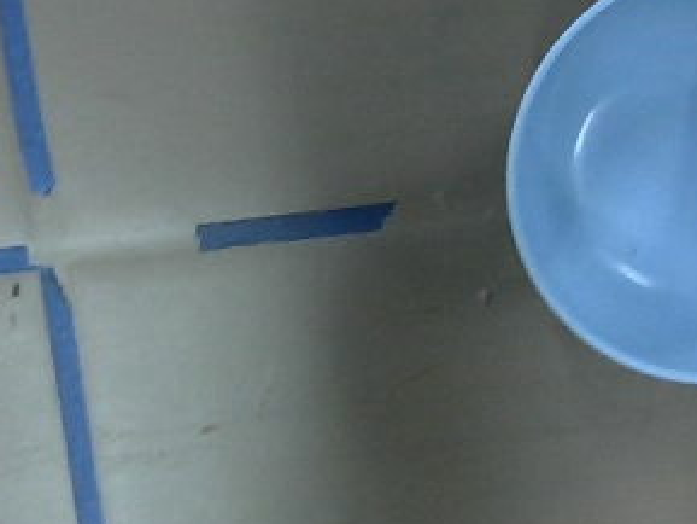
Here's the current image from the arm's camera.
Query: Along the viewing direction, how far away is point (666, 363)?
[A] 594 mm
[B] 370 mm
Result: B
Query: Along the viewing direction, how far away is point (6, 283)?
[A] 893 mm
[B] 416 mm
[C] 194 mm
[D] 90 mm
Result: B
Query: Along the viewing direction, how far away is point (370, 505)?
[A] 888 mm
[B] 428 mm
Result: B
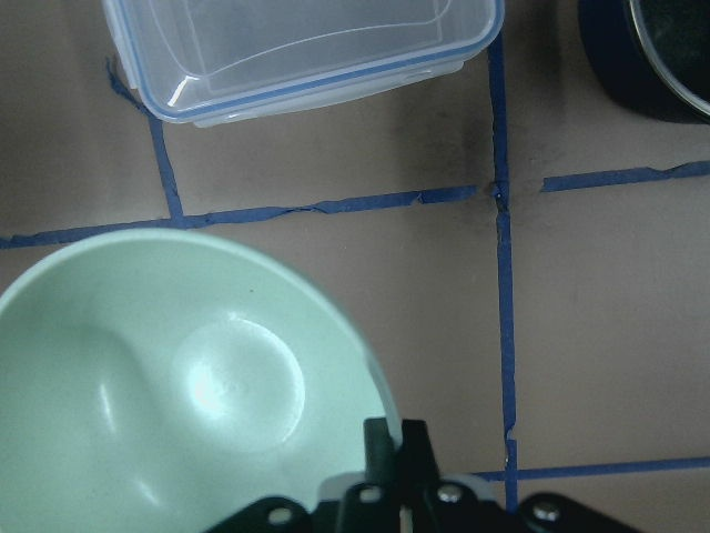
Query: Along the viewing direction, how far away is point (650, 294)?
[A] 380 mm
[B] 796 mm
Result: A
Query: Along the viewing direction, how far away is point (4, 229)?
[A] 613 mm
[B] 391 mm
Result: B
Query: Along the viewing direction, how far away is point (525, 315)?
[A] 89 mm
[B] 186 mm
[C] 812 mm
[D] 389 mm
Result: D
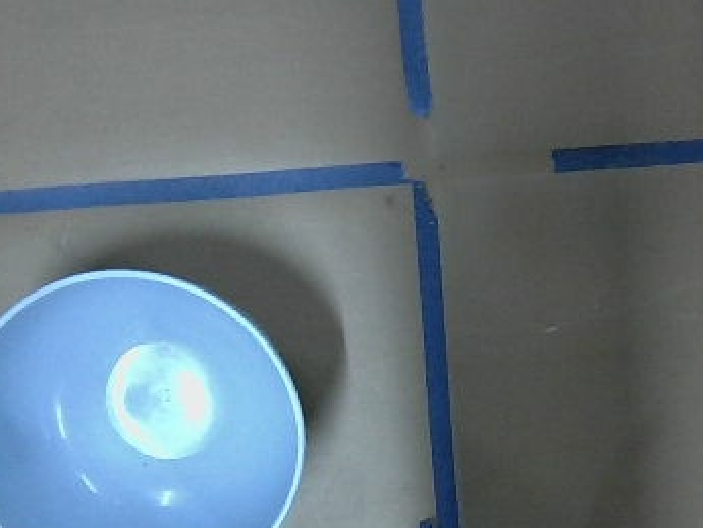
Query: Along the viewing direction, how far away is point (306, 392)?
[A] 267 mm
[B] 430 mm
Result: B
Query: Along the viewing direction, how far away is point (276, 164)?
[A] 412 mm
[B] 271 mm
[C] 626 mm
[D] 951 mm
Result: A
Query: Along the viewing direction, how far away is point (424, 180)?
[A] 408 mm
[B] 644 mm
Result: A
